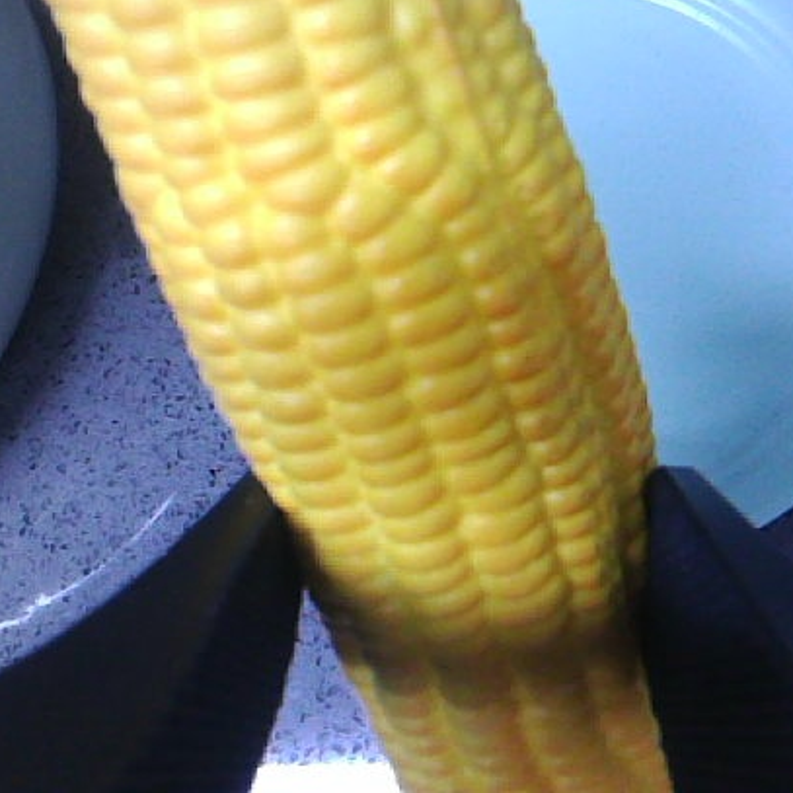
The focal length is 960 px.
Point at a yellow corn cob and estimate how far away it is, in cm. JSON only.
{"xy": [316, 92], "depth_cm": 8.0}
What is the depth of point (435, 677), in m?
0.107
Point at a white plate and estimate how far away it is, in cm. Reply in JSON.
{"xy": [741, 106], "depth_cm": 26.8}
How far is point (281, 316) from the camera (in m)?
0.087
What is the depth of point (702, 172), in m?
0.265
